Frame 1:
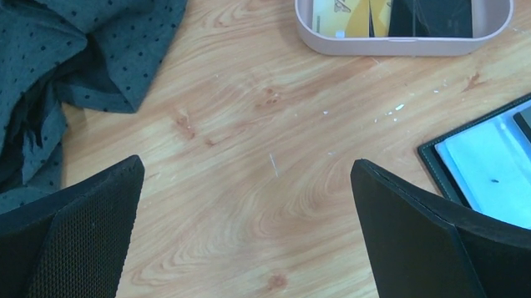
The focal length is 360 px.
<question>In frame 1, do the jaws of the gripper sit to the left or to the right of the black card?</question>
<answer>left</answer>
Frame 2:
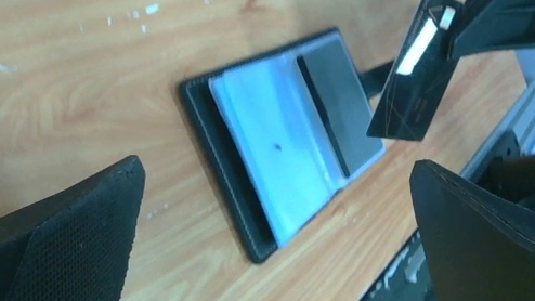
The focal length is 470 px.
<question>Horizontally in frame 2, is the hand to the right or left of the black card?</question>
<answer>left</answer>
